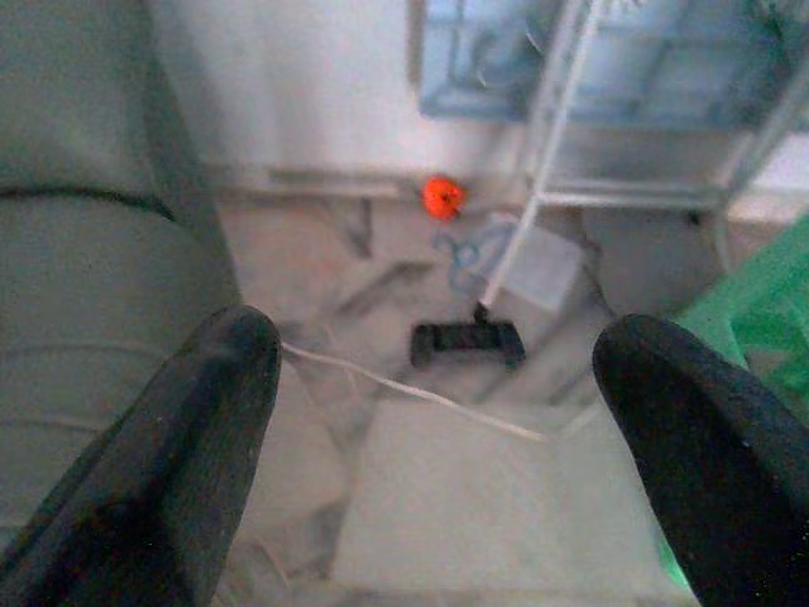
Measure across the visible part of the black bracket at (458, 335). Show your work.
Real span ≈ 19.7 cm
Opposite edges: (411, 335), (518, 335)
Apparent span = 518 - 411 = 107 px
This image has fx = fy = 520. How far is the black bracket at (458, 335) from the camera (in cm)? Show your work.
Distance = focal length * real span / apparent span = 520 * 19.7 / 107 = 95.7 cm
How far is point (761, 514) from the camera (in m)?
0.060
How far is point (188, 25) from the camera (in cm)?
89.7
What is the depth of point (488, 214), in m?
1.160
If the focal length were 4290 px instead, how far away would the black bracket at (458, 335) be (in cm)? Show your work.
Distance = focal length * real span / apparent span = 4290 * 19.7 / 107 = 789.8 cm
